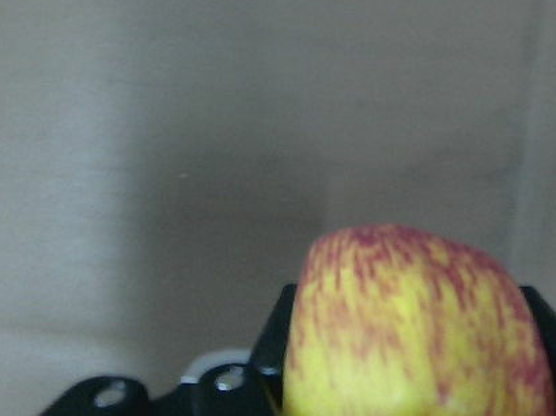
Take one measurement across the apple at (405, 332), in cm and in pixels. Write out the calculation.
Physical size ≈ 4.7 cm
Edge pixels: (290, 332), (537, 332)
Apparent size = 537 - 290 = 247 px
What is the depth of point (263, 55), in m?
0.206
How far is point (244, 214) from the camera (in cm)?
21.3
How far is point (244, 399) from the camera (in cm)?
10.1
